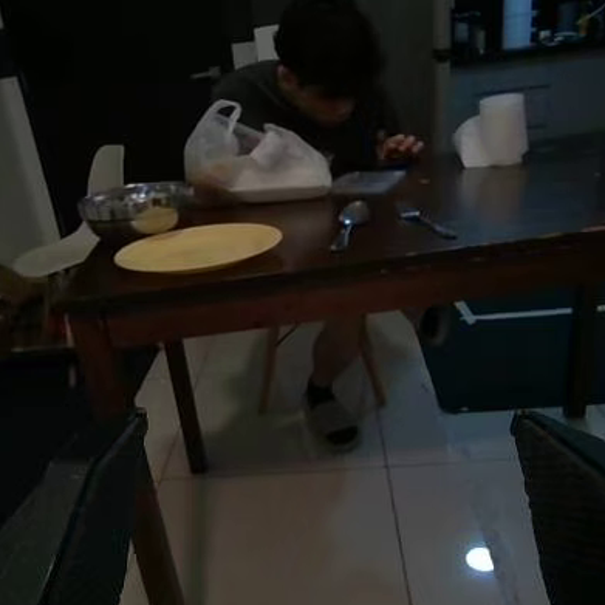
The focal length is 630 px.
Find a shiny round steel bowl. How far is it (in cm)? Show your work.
Position in the image: (121, 215)
Edge pixels: (88, 224), (192, 196)
Size in the image = √((192 - 88)² + (224 - 196)²) = 108 px
True size ≈ 15.3 cm
Depth = focal length × true size / size in the image = 630 × 15.3 / 108 = 89.2 cm
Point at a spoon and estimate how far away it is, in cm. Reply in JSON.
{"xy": [355, 215], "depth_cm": 84.1}
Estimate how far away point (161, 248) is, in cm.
81.8
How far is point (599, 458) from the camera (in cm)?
8.6
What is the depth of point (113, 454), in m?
0.089
